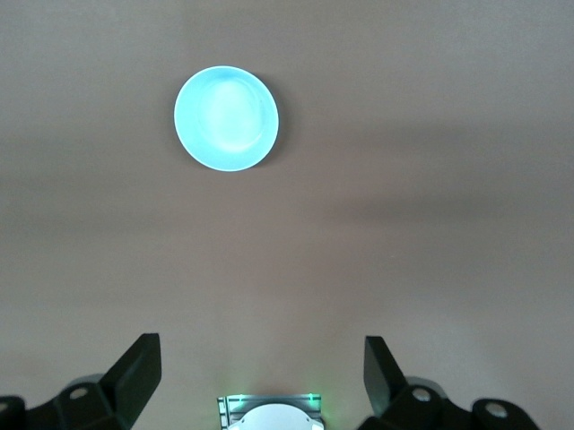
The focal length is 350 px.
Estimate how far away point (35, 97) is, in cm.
42.5
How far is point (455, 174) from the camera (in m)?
0.48
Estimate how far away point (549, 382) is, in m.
0.66
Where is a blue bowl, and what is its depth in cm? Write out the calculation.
Pixel: (225, 117)
Opposite edges: (174, 113), (279, 124)
Apparent size = √((279 − 174)² + (124 − 113)²) = 106 px
Real size ≈ 12.2 cm
Depth = focal length × real size ÷ apparent size = 350 × 12.2 ÷ 106 = 40.3 cm
